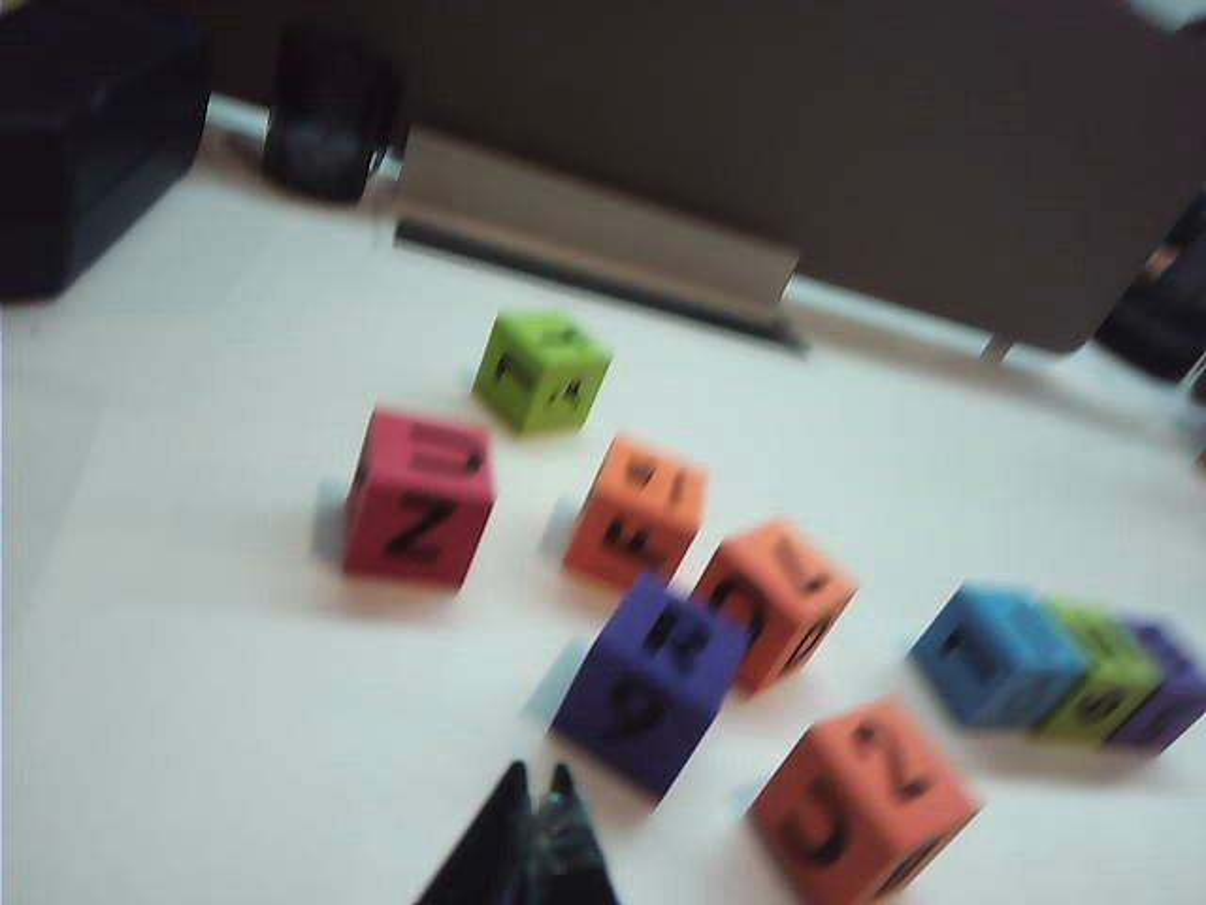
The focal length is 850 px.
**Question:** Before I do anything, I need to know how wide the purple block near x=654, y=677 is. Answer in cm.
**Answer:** about 5.0 cm

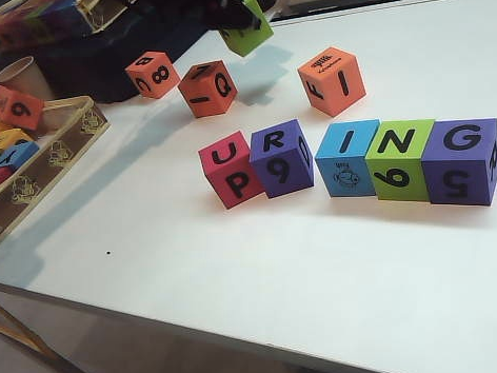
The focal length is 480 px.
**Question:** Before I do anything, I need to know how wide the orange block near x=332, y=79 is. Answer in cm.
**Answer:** about 6.9 cm

